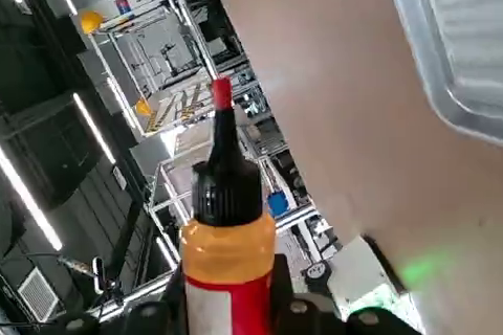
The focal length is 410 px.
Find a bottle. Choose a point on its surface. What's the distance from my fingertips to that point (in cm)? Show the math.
Where the fingertips would meet: at (237, 269), depth ≈ 15.6 cm
Bottle: at (228, 238), depth ≈ 11.5 cm
Forward = object depth - fingertip depth = 11.5 - 15.6 = -4.1 cm
Right of the fingertips ≈ 0.0 cm
Down from the fingertips ≈ -2.3 cm
Straight-line distance = sqrt(forward^2 + right^2 + down^2) = sqrt((-4.1)^2 + 0.0^2 + (-2.3)^2) = 4.7 cm
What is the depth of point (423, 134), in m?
0.366
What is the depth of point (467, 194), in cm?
33.9
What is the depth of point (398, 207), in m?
0.533
